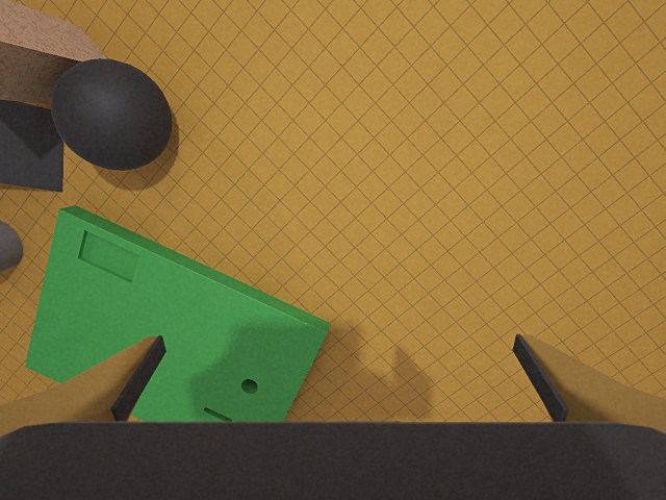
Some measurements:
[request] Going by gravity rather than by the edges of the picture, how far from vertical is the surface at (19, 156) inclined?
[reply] 67 degrees
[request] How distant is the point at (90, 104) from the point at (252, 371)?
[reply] 8.3 inches
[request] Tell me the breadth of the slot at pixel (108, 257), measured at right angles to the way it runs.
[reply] 1.0 inches
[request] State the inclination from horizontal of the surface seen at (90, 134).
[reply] 22 degrees
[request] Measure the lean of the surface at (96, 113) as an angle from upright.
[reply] 70 degrees
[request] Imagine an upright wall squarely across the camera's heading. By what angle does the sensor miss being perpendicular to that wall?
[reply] 18 degrees
